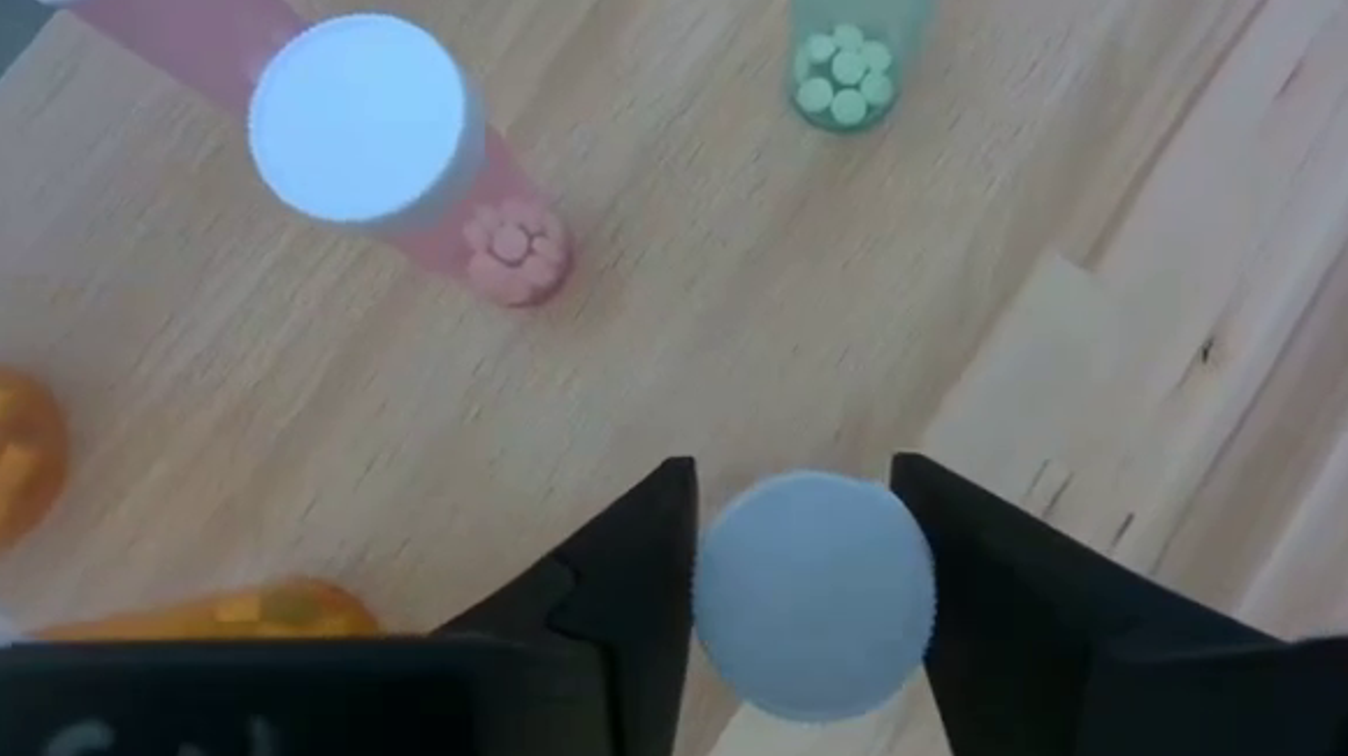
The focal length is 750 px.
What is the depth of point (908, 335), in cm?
14.4
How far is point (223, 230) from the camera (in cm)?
15.0
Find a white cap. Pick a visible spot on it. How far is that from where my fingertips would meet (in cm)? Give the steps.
Where the fingertips would meet: pixel (794, 491), depth: about 11.0 cm
White cap: pixel (363, 112), depth: about 8.6 cm
Forward = object depth - fingertip depth = 8.6 - 11.0 = -2.4 cm
Right of the fingertips: about -5.2 cm
Down from the fingertips: about -4.8 cm
Total distance = sqrt(forward^2 + right^2 + down^2) = sqrt((-2.4)^2 + (-5.2)^2 + (-4.8)^2) = 7.5 cm
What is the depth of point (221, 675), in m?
0.036
